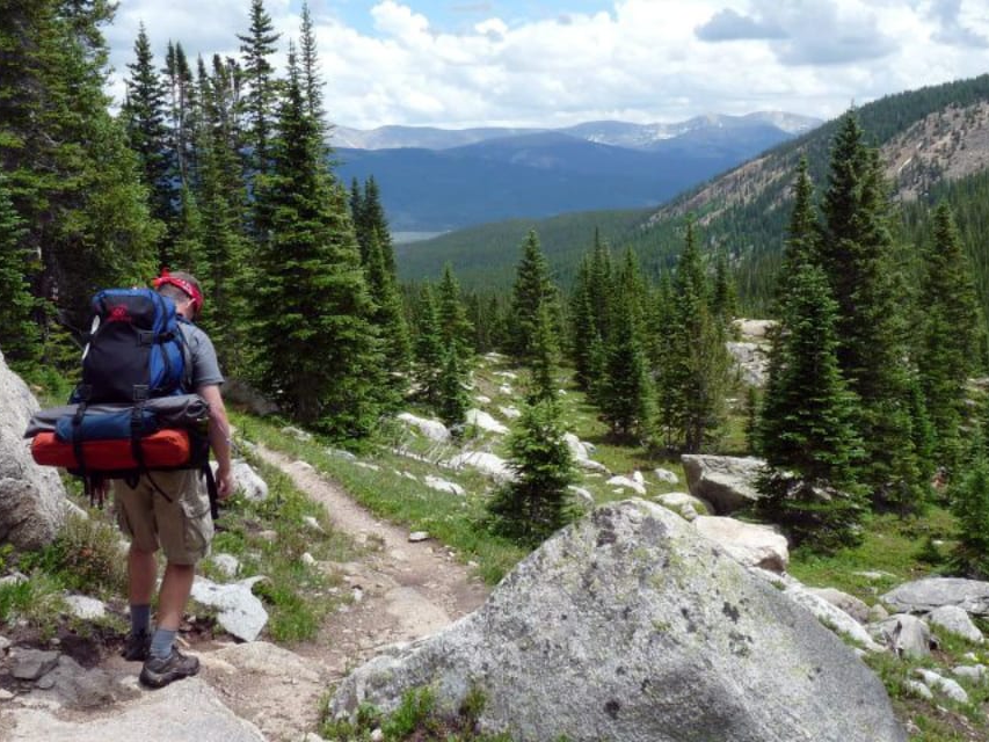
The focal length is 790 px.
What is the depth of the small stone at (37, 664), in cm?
598.8
